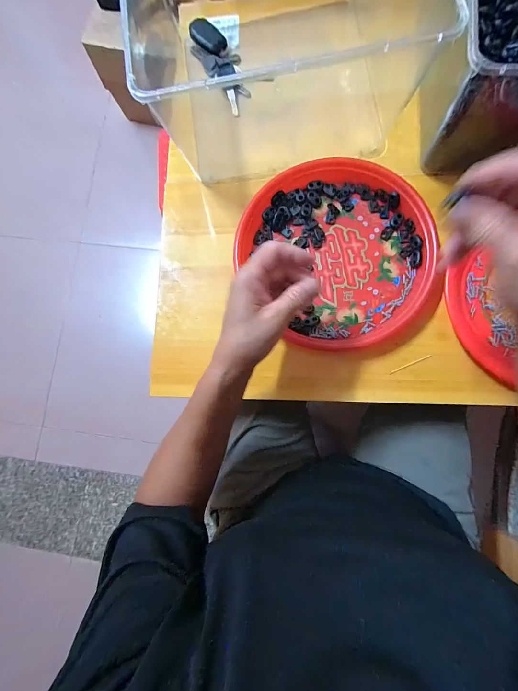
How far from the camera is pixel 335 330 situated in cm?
35.9

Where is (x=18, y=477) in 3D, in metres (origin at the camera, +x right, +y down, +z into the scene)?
(-0.734, 0.406, 0.906)

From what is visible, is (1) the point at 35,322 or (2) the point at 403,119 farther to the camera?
(1) the point at 35,322

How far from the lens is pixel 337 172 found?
0.38m

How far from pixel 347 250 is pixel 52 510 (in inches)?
42.10

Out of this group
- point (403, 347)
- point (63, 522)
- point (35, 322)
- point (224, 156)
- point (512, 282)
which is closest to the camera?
point (512, 282)

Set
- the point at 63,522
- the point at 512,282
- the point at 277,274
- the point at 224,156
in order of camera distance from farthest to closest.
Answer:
the point at 63,522, the point at 224,156, the point at 277,274, the point at 512,282

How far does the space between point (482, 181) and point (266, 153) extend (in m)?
0.29

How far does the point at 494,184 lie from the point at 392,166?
0.26m

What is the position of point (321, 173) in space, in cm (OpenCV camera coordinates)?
(8.2, -22.0, 37.7)

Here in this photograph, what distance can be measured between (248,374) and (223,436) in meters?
0.07

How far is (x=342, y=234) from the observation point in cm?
37.7

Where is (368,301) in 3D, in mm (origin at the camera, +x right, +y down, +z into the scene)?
(139, -55, 362)

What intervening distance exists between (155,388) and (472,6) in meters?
0.47

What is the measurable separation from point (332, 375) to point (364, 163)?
10.63 inches

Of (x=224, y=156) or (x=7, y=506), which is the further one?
(x=7, y=506)

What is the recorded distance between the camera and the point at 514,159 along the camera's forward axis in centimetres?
17.7

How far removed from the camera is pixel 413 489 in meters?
0.40

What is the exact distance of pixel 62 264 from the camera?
151.0 cm

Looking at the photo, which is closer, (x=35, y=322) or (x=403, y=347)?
(x=403, y=347)

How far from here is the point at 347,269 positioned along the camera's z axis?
37.0 centimetres

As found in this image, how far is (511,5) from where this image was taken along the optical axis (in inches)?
11.83

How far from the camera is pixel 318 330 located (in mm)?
359
